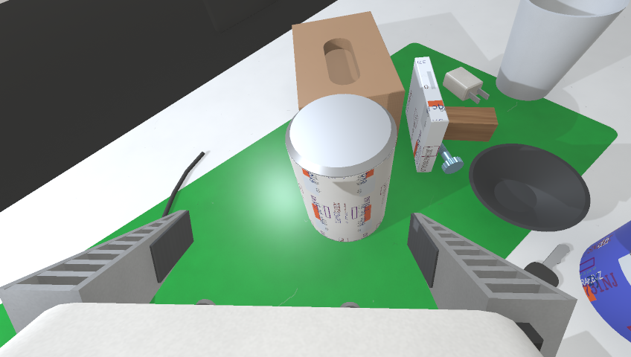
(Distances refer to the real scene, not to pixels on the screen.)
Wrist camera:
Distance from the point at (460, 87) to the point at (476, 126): 0.069 meters
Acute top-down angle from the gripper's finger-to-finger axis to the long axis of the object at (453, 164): 76°
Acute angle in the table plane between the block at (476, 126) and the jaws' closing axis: 9°
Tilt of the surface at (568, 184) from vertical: 49°
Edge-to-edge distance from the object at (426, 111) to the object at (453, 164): 0.006 meters
